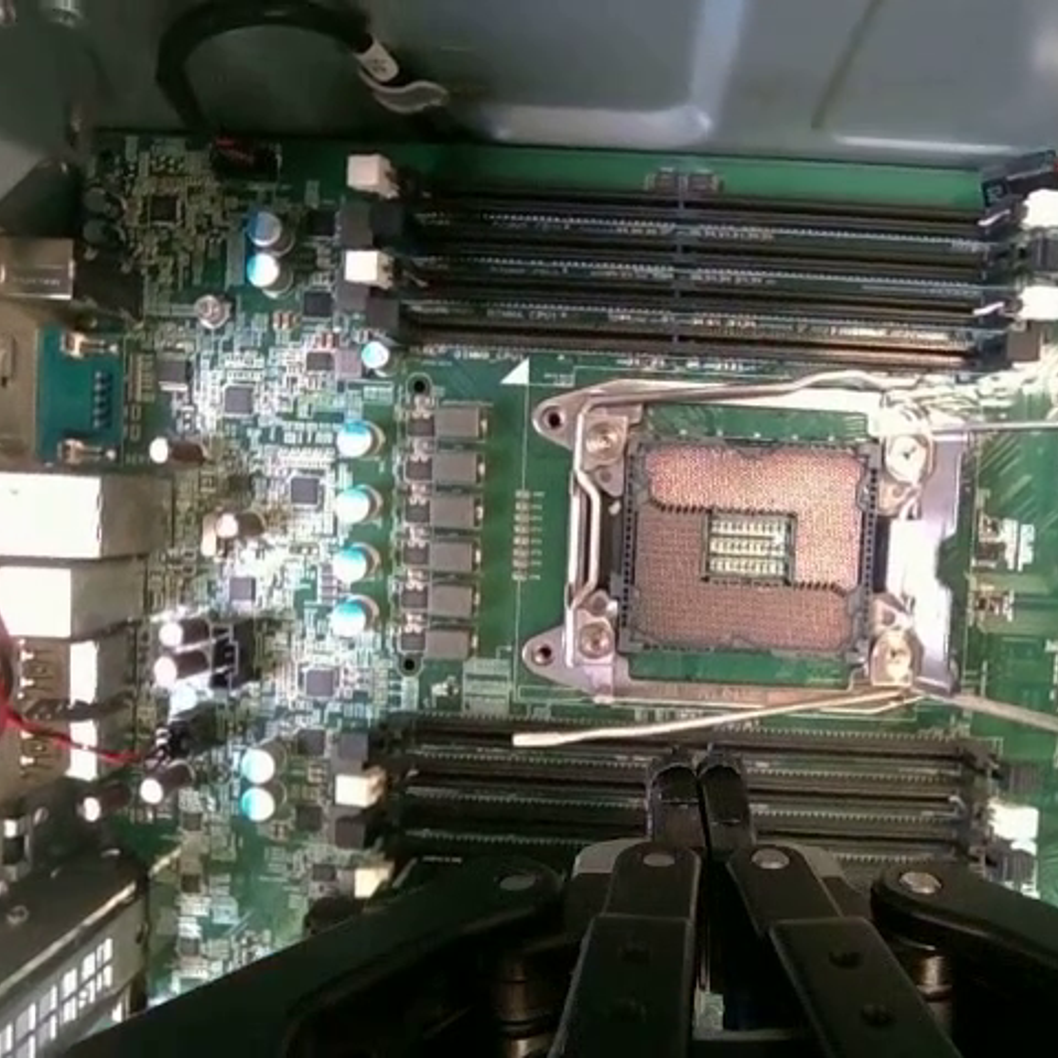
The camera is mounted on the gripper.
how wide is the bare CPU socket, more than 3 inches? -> No
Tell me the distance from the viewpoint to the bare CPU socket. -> 8.1 inches from the camera.
